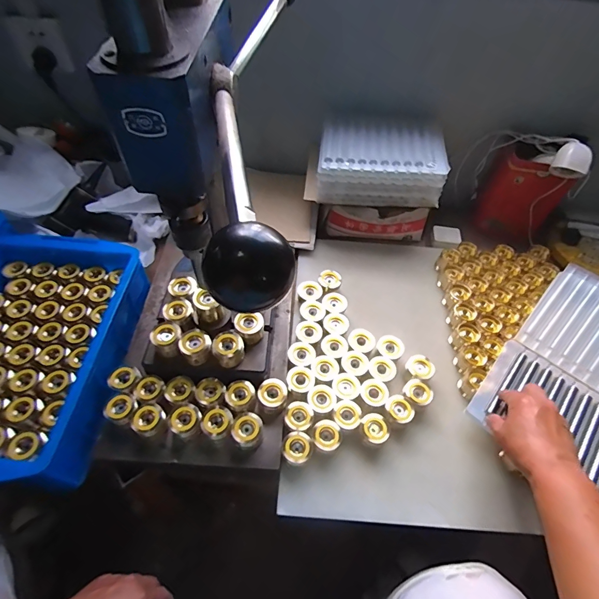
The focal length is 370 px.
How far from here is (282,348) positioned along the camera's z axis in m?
0.60

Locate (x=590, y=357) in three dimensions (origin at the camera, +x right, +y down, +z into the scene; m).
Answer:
(0.446, 0.088, 0.571)

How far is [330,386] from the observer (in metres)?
0.55

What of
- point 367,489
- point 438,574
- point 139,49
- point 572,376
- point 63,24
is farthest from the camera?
point 63,24

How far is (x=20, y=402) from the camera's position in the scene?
47.2cm

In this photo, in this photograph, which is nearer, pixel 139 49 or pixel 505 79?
pixel 139 49

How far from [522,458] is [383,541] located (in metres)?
0.33

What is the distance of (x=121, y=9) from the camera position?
0.23 m

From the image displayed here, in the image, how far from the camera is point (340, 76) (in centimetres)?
68.5

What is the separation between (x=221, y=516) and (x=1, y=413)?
54.7cm

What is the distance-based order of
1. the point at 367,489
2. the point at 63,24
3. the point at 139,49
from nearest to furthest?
1. the point at 139,49
2. the point at 367,489
3. the point at 63,24

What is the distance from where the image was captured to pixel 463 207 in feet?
2.63

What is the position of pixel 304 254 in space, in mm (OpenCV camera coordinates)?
(10, -90, 743)

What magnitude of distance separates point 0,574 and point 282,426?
355 mm

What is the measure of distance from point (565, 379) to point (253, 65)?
698mm

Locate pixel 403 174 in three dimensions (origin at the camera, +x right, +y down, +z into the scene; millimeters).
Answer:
(180, -217, 647)

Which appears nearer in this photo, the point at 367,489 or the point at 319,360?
the point at 367,489

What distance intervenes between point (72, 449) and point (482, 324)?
0.65 m

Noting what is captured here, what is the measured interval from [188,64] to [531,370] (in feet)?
1.96

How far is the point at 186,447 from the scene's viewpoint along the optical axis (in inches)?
19.88

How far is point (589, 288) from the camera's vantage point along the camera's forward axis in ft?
1.98

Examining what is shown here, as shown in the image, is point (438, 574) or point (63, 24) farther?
point (63, 24)

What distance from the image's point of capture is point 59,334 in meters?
0.54
